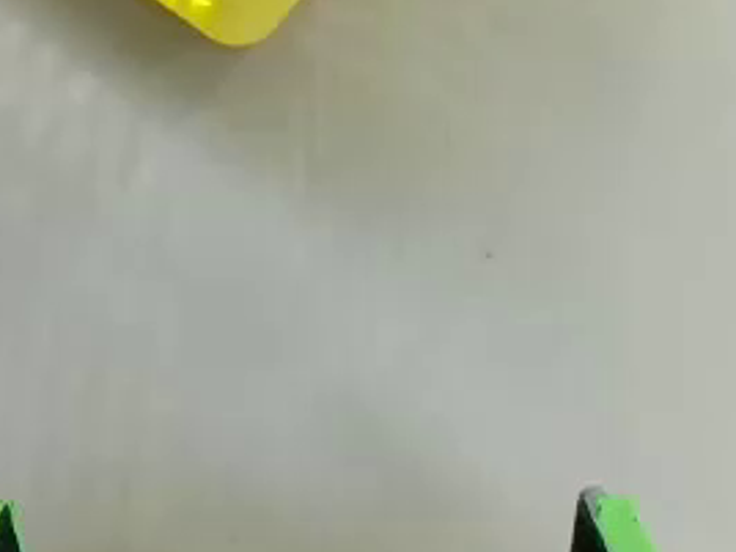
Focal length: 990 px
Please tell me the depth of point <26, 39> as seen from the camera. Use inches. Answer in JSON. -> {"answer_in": 9.8}
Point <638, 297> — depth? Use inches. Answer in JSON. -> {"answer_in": 11.0}
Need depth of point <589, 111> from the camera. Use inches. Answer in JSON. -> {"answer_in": 11.1}
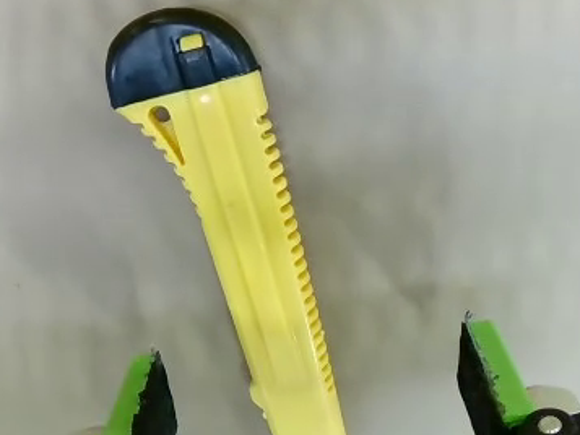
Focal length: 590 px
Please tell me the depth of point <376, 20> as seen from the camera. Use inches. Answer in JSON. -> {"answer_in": 5.6}
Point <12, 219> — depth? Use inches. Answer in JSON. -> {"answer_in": 6.3}
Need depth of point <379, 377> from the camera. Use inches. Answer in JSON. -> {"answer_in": 7.0}
